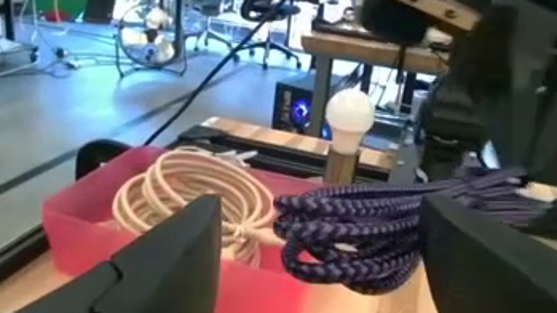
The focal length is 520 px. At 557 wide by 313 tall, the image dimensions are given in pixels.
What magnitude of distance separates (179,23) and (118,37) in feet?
1.76

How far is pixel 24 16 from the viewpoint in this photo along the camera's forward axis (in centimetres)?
463.9

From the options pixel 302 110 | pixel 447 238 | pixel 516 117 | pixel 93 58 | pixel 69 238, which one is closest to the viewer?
pixel 447 238

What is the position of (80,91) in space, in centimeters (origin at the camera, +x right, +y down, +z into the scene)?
(-147.4, -48.3, 381.7)

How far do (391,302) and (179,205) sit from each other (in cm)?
22.4

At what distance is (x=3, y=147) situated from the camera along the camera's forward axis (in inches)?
110.28

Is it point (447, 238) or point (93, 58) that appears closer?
point (447, 238)

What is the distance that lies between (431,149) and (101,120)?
2952mm

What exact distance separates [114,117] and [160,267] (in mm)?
3494

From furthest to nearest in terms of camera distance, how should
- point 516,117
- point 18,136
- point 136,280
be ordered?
1. point 18,136
2. point 516,117
3. point 136,280

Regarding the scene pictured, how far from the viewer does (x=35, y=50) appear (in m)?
4.28

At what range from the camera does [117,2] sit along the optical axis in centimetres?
499.6

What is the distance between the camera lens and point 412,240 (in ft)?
0.39

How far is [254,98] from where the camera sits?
3.85 metres

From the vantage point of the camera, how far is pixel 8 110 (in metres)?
3.33

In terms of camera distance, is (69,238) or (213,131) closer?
(69,238)

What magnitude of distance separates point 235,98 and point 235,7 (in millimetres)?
1155

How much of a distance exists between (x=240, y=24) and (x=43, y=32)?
1.96 m

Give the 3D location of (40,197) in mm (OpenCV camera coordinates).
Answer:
(-1077, 183, 2338)

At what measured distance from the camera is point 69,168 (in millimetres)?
2631

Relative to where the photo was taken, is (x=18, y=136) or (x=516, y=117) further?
(x=18, y=136)

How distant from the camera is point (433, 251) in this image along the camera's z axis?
100mm

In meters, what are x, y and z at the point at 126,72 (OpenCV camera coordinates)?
(-1.286, -0.712, 4.343)
